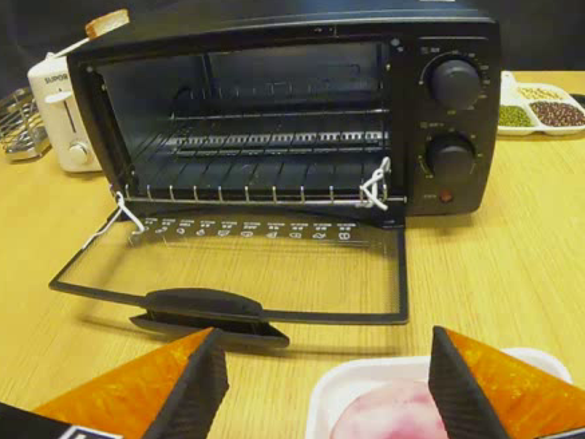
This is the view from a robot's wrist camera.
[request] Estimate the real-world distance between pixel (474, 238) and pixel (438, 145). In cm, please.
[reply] 9.4cm.
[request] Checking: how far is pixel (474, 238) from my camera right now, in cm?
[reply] 32.5cm.
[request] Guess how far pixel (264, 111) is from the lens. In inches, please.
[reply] 19.3in.
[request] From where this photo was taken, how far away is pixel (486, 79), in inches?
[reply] 10.0in.
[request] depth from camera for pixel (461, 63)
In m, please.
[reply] 0.248m.
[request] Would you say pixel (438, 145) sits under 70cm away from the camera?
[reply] Yep.
